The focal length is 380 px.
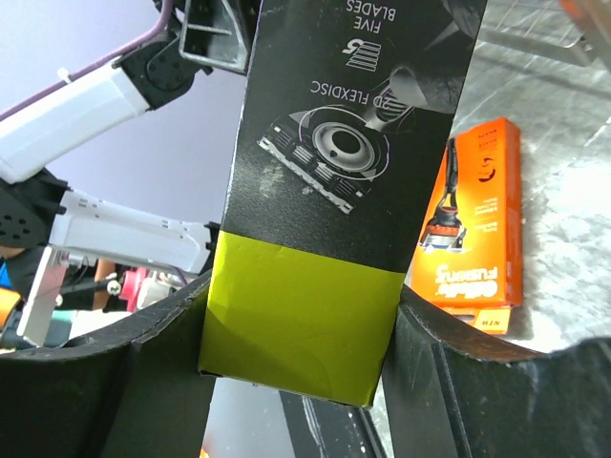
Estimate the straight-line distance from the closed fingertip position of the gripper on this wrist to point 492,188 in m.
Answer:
0.260

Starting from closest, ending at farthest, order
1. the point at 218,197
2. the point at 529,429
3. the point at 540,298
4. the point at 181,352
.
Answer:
the point at 529,429
the point at 181,352
the point at 540,298
the point at 218,197

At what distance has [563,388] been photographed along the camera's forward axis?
0.038 metres

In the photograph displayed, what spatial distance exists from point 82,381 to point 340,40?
8.9 centimetres

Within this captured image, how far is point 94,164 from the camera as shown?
2.419ft

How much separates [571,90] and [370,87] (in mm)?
330

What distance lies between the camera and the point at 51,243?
454 millimetres

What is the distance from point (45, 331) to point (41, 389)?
1159 mm

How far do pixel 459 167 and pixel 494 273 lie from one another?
0.119 metres

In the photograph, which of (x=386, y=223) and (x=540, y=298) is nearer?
(x=386, y=223)

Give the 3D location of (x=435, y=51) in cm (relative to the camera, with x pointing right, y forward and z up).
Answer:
(3.1, 9.3, 4.4)

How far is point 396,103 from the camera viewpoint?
95 mm

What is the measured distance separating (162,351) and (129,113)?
14.98 inches

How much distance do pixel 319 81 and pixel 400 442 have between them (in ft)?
0.310

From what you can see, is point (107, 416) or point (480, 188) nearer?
point (107, 416)

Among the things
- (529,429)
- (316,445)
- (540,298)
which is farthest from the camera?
(316,445)

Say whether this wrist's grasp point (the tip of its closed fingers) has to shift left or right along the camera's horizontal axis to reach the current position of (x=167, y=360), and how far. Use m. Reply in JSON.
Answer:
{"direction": "left", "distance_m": 0.028}

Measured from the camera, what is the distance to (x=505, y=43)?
0.404 m

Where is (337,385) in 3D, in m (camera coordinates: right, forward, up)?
(0.007, 0.105, -0.045)

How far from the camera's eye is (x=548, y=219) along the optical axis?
12.36 inches

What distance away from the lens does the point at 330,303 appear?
10.1 cm

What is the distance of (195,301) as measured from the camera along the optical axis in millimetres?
105

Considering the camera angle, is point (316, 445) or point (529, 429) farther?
point (316, 445)

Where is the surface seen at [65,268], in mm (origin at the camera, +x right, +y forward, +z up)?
(-699, 1047, -117)

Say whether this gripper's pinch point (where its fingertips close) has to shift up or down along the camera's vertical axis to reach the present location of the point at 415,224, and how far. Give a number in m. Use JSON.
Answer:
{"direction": "up", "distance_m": 0.019}

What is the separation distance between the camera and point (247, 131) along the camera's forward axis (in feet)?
0.321

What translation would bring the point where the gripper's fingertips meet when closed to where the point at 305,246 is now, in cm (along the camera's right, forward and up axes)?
(0.3, -4.9, 1.3)
